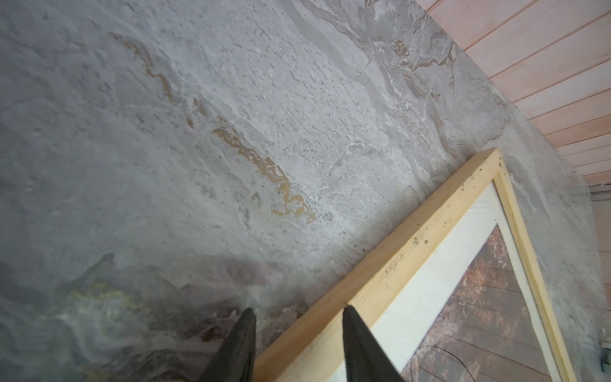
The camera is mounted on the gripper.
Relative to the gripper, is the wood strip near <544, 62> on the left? No
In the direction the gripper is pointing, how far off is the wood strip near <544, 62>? Approximately 250 mm
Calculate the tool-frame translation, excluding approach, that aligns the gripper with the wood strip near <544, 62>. Right by 315 mm, up by 109 mm
